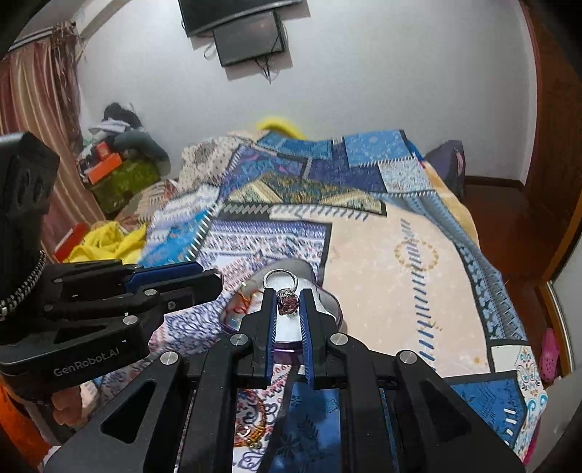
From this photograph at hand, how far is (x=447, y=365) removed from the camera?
11.6cm

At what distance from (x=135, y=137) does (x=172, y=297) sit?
1725mm

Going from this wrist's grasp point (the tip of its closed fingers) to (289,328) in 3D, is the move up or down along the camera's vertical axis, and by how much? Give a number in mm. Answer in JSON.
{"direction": "down", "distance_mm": 31}

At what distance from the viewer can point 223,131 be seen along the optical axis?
4.470 ft

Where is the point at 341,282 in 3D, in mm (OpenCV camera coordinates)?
(59, 42, 220)

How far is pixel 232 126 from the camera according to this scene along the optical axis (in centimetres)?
133.0

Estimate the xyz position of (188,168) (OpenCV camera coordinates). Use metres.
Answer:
(-0.294, -0.223, 0.625)

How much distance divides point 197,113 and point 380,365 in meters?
1.652

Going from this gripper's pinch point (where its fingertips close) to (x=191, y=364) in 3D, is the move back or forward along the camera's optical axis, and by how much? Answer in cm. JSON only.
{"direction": "back", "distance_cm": 6.3}

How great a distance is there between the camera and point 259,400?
0.140 m

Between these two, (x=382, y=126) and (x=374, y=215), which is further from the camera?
(x=382, y=126)

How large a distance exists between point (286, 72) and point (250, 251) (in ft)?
4.141

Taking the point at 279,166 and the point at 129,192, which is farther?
the point at 129,192

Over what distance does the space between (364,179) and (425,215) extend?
21.7 cm

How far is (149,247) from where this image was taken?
1.662 ft

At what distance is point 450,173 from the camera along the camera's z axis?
38.13 inches

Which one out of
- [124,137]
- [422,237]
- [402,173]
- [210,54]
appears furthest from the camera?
[124,137]

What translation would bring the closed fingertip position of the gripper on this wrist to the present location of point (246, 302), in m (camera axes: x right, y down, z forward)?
(-0.035, 0.020, 0.070)

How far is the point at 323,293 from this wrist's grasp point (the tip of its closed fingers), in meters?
0.062

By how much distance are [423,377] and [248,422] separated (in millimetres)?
137

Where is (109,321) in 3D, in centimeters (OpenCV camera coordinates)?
(-7.4, 3.4, 6.9)

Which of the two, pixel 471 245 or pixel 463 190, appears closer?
pixel 471 245

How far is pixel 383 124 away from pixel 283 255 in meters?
1.303

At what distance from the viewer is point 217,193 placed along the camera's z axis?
517 mm

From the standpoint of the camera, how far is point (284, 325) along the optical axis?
6.59 inches

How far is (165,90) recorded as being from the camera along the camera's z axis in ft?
3.827

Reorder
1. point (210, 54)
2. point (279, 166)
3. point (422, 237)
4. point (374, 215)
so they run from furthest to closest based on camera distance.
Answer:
point (210, 54), point (279, 166), point (374, 215), point (422, 237)
